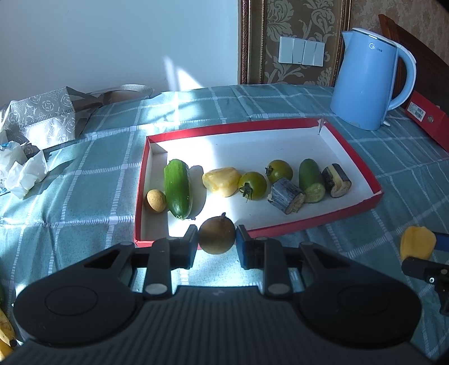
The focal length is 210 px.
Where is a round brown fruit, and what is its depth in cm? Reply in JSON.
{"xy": [217, 236], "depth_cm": 13.6}
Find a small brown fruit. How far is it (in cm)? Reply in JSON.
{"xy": [156, 200], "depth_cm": 23.0}
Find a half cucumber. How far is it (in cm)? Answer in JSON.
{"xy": [311, 180], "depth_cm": 23.8}
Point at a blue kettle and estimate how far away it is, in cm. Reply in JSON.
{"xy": [368, 79], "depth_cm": 33.1}
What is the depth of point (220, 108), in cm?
43.6
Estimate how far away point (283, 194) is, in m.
0.22
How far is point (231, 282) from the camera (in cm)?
18.8
